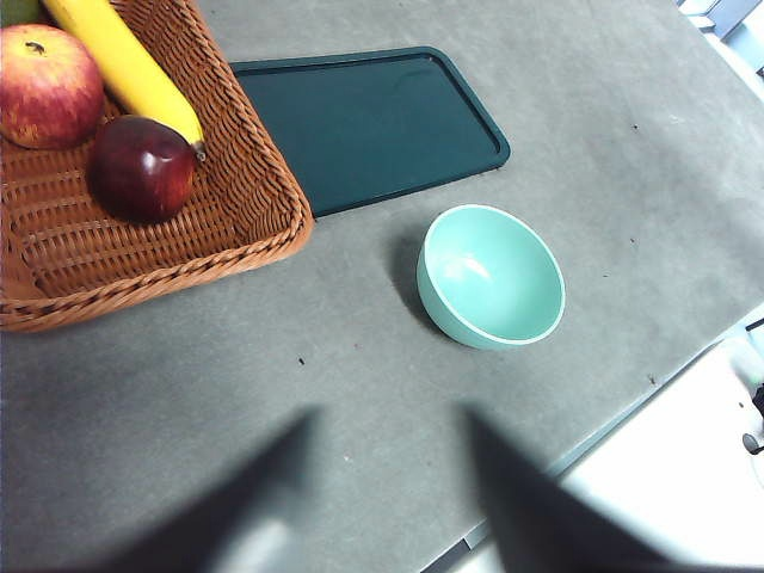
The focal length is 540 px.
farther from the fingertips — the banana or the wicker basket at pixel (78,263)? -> the banana
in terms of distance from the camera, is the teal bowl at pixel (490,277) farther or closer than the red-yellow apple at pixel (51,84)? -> farther
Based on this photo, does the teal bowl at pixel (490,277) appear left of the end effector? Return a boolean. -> false
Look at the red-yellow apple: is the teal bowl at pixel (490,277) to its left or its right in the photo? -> right
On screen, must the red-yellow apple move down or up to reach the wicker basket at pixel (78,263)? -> down
